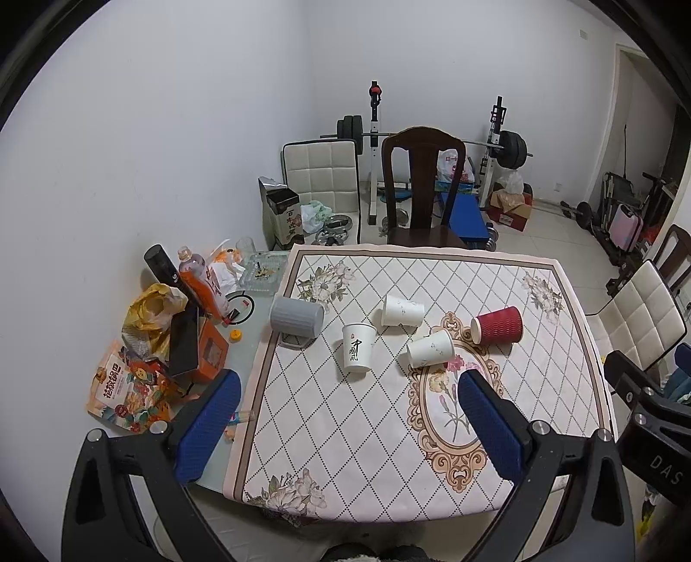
Figure out whether the bottle at [199, 281] or the point at [513, 472] is nearer the camera.
Answer:
The point at [513, 472].
If I drew a straight line from the bottle at [199, 281] to the orange box at [207, 355], how long would it be?
Answer:
17.0 centimeters.
Which of the two, the patterned tablecloth at [346, 424] or the dark wooden chair at [423, 186], is further from the camera?
Answer:
The dark wooden chair.
The grey ribbed cup at [297, 317] to the red ribbed cup at [497, 325], how far?
Answer:
43.5 centimeters.
Okay, the point at [258, 480] versus the orange box at [207, 355]: which one's closer to the camera?
Answer:
The point at [258, 480].
At what distance from the camera does the red ribbed cup at [497, 325] appear?
Answer:
51.0 centimeters.
Does the point at [530, 234] sit beyond the 500 centimeters mark from the camera? Reply YES or NO.
Answer:
NO.
Length of the straight line joining the patterned tablecloth at [346, 424] and the dark wooden chair at [423, 186]?
Answer:
114.4 centimeters.
